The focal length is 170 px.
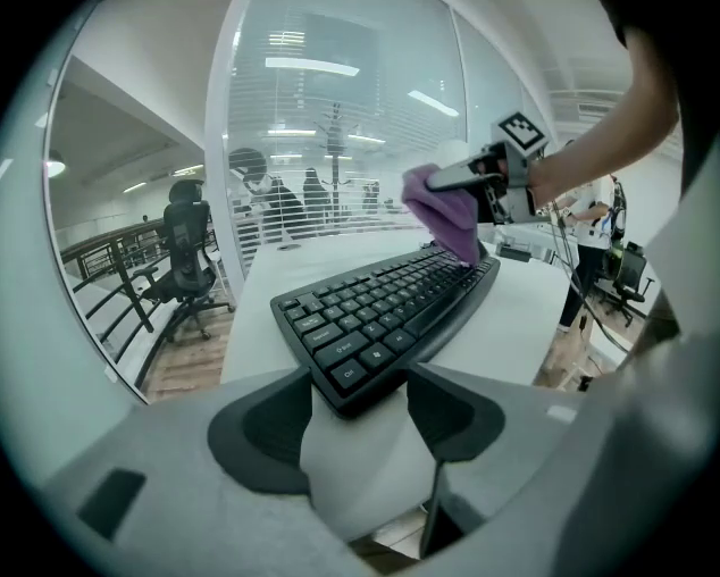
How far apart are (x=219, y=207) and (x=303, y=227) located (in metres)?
0.28

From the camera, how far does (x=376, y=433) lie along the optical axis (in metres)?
0.09

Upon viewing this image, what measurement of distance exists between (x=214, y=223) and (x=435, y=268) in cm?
59.9

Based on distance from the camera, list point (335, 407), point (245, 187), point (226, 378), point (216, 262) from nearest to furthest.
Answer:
1. point (335, 407)
2. point (226, 378)
3. point (245, 187)
4. point (216, 262)

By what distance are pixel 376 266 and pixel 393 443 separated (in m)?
0.21

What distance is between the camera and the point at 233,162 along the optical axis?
377 mm

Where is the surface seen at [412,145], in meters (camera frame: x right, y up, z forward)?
(0.219, 0.593, 0.572)

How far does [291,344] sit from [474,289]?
23.1 cm

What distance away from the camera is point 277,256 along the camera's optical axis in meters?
0.39

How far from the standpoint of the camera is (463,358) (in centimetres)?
13.6

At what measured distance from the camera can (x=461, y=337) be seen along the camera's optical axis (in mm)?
159

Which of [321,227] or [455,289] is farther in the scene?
[321,227]

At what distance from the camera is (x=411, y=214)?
71.3cm

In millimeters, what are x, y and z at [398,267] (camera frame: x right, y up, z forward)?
(56, 31, 250)

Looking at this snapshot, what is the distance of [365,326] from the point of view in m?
0.14

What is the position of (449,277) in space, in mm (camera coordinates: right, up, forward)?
(127, 15, 229)

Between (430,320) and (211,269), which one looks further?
(211,269)

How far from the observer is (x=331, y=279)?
21.2 cm

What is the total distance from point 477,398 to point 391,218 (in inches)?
28.48

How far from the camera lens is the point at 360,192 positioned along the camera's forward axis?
58.7cm

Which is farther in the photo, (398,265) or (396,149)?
(396,149)

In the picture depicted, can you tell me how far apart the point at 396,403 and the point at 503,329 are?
15.8 centimetres

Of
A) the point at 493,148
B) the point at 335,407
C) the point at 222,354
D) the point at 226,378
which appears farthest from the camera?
the point at 222,354
